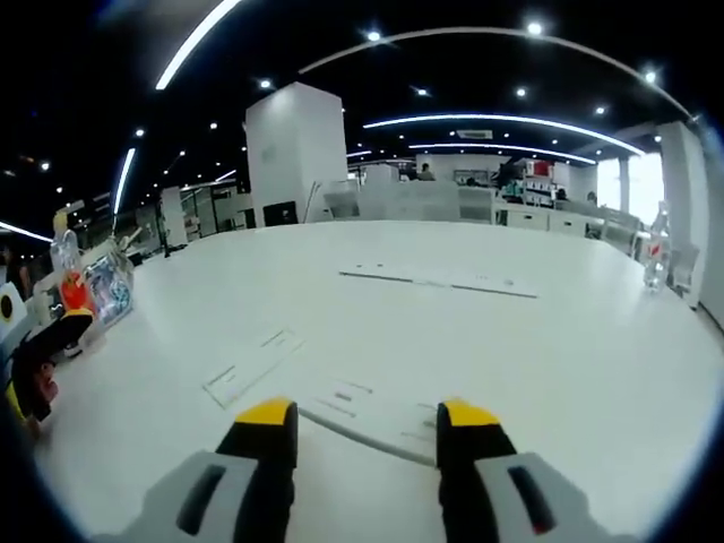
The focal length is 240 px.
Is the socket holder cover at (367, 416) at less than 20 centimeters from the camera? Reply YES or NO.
YES.
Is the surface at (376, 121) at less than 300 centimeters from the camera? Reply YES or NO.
NO.
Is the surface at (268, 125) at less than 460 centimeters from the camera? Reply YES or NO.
YES.
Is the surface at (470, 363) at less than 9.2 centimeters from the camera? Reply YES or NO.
NO.
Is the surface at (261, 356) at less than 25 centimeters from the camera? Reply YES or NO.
YES.
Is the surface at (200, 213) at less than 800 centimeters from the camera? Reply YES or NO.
YES.
